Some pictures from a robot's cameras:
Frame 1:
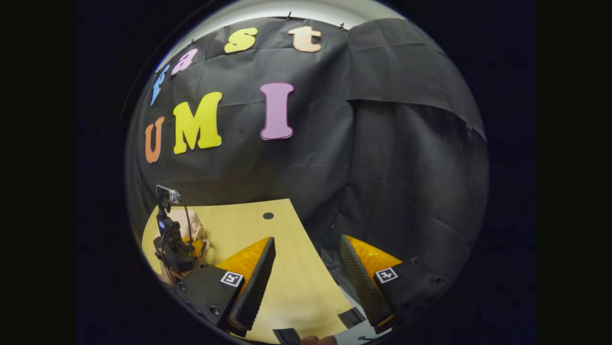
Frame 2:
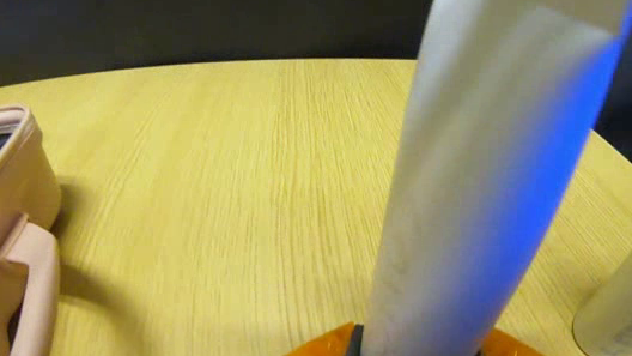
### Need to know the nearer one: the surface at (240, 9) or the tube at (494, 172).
the tube at (494, 172)

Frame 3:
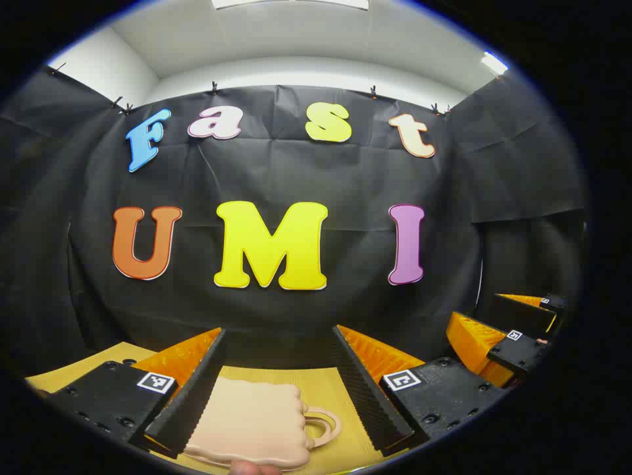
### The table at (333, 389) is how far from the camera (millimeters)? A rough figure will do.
approx. 431 millimetres

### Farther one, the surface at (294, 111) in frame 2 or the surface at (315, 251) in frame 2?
the surface at (294, 111) in frame 2

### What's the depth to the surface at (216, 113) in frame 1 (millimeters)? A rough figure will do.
approx. 605 millimetres

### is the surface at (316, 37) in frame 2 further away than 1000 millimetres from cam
no

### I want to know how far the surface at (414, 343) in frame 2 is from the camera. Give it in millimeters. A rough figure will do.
approx. 87 millimetres

